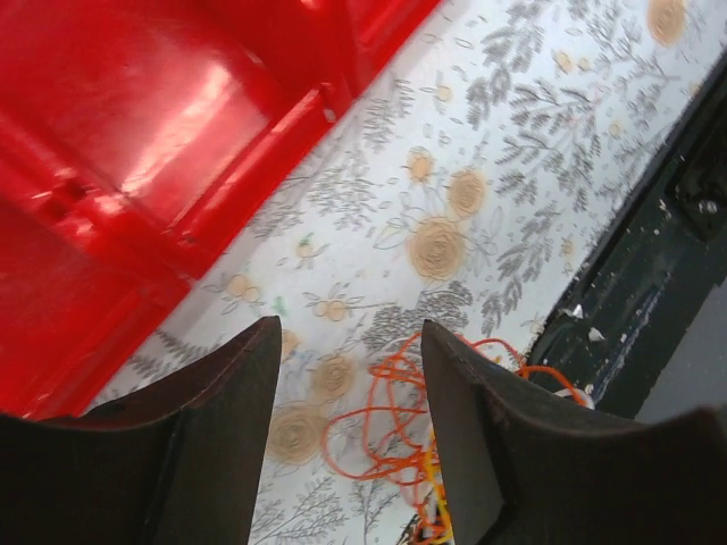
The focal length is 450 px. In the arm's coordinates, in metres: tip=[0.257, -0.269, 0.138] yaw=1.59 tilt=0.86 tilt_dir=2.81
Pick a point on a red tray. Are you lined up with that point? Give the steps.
Red tray: pixel (155, 118)
Spot straight below the gripper: (279, 291)
Gap right in the picture ≈ -0.063 m
Gap up in the picture ≈ 0.090 m
Picture right, in the arm's axes = (cos(yaw), sin(yaw)) = (cos(1.59), sin(1.59)) = (-0.019, 1.000)
Picture up, in the arm's axes = (-sin(yaw), cos(yaw)) = (-1.000, -0.019)
Move = gap right × picture right + gap up × picture up = -0.063 × (-0.019, 1.000) + 0.090 × (-1.000, -0.019) = (-0.089, -0.065) m
Goal = tip + move = (0.257, -0.269) + (-0.089, -0.065) = (0.168, -0.334) m
Length of the move = √((-0.089)² + (-0.065)²) = 0.110 m
Lined up (within 0.02 m)? 0.110 ≥ 0.02, so no
